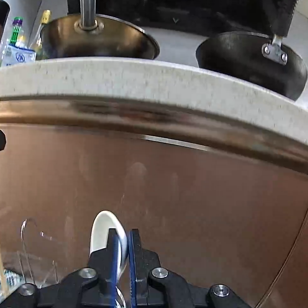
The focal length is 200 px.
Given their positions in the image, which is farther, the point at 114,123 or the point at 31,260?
the point at 31,260

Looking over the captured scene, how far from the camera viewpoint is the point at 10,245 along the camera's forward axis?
0.234m

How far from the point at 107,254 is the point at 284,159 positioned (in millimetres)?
229

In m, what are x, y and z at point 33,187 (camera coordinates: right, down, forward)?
(-0.155, 0.041, 0.219)

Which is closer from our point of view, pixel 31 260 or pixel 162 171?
pixel 162 171

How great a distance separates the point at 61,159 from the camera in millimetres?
214

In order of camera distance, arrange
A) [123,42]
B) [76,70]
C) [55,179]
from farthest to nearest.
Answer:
[123,42] → [55,179] → [76,70]

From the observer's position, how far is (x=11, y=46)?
0.395 m

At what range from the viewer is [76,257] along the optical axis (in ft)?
0.763

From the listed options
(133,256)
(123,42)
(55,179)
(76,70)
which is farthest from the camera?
(123,42)

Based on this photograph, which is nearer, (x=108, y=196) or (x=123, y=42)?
(x=108, y=196)

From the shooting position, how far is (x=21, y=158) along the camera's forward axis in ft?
0.703

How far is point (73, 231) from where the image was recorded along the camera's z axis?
22.7 centimetres

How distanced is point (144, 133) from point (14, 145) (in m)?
0.169

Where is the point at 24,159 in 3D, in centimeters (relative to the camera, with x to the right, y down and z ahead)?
(-16.5, 0.2, 21.4)

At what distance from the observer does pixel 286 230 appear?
0.733 ft

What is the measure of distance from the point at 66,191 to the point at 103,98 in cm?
11.8

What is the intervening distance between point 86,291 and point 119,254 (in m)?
0.034

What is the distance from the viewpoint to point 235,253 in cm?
22.8

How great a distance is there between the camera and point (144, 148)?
0.692ft

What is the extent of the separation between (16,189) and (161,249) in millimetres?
213

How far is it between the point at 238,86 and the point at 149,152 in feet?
0.404

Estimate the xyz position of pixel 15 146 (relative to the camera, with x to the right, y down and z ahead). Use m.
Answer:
(-0.178, -0.017, 0.212)
